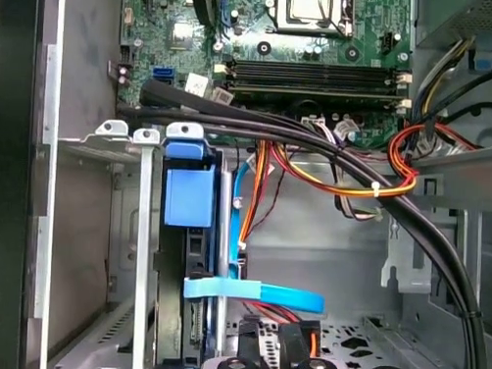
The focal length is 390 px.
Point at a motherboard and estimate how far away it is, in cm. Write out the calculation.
Pixel: (296, 28)
Opposite edges: (122, 26), (410, 40)
Span in the image = √((410 - 122)² + (40 - 26)²) = 288 px
Actual span ≈ 24.5 cm
Depth = focal length × actual span / span in the image = 390 × 24.5 / 288 = 33.2 cm
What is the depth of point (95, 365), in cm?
19.5
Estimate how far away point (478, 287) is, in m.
0.23
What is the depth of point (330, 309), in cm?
33.7
